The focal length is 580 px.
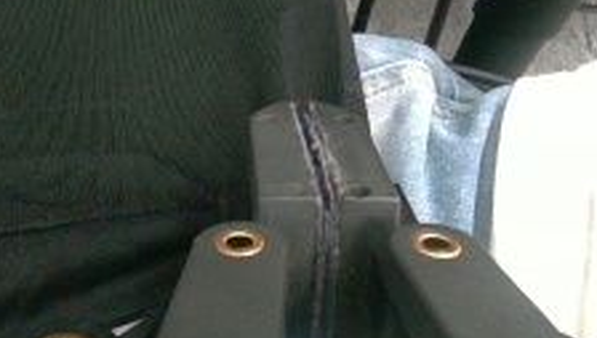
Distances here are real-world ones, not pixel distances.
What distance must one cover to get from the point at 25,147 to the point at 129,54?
0.033 meters

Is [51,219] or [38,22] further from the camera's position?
[38,22]

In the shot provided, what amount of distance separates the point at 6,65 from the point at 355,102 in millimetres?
79

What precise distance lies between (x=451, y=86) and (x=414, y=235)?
21.5 centimetres

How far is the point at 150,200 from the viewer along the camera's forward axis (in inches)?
3.99

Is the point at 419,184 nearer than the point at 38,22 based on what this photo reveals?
No

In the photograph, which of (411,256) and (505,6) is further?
(505,6)

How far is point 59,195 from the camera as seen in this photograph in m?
0.094

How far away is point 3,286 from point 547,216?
0.654ft

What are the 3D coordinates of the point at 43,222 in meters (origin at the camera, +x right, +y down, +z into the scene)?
(-0.041, 0.009, 0.091)

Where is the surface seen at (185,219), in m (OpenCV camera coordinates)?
(-0.020, 0.009, 0.102)

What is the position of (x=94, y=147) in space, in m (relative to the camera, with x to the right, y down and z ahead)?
(-0.037, -0.004, 0.102)

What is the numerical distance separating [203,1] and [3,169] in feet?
0.215

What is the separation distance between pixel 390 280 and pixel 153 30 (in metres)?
0.080

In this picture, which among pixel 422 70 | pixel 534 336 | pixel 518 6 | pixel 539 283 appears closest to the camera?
pixel 534 336

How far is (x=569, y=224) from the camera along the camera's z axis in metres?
0.230

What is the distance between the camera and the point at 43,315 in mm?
88

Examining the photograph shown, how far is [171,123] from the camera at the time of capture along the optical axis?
114mm

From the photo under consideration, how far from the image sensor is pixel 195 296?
0.063 meters

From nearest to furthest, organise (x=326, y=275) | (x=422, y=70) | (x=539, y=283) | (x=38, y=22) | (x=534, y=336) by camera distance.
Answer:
(x=534, y=336)
(x=326, y=275)
(x=38, y=22)
(x=539, y=283)
(x=422, y=70)

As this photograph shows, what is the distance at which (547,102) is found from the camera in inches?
10.33

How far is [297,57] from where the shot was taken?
0.452 ft

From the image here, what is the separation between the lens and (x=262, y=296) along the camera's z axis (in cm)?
6.4
